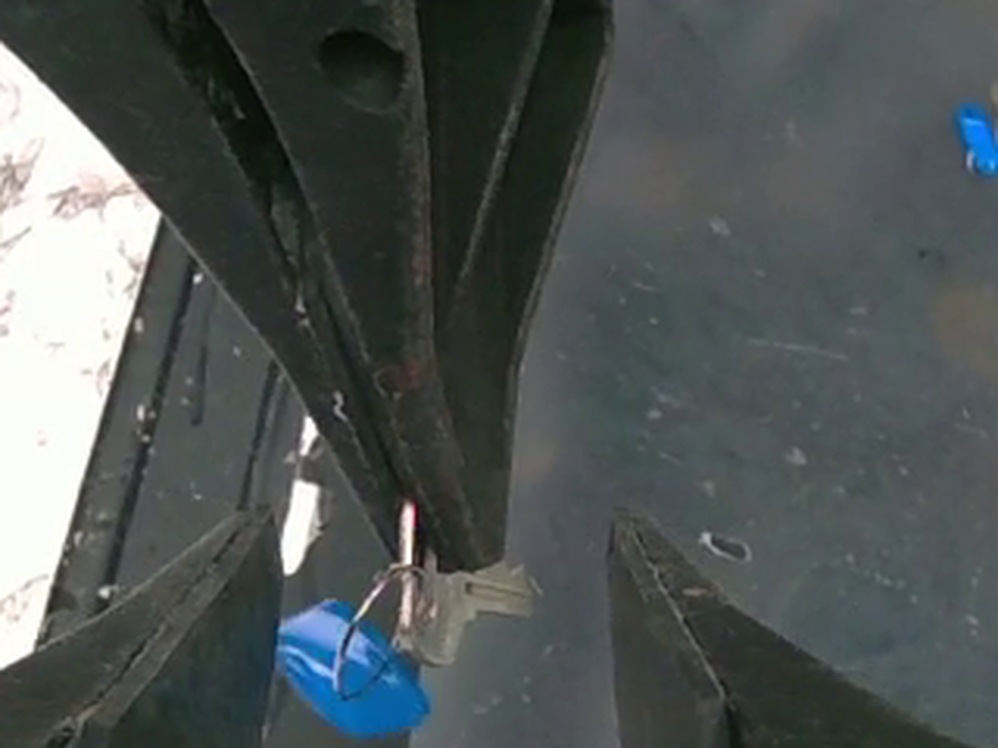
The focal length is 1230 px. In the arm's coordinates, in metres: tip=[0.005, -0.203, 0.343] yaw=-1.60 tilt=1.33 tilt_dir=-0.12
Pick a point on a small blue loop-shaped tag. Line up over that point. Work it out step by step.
Small blue loop-shaped tag: pixel (378, 702)
Spot straight below the gripper: (420, 567)
Error right in the picture ≈ -0.001 m
Error up in the picture ≈ -0.013 m
Picture right, in the arm's axes = (cos(yaw), sin(yaw)) = (cos(-1.60), sin(-1.60)) = (-0.029, -1.000)
Picture up, in the arm's axes = (-sin(yaw), cos(yaw)) = (1.000, -0.029)
Move = error right × picture right + error up × picture up = -0.001 × (-0.029, -1.000) + (-0.013) × (1.000, -0.029) = (-0.013, 0.001) m
Goal = tip + move = (0.005, -0.203) + (-0.013, 0.001) = (-0.008, -0.202) m
Distance to move = √((-0.013)² + 0.001²) = 0.013 m
Already lined up (within 0.02 m)? 0.013 < 0.02, so yes
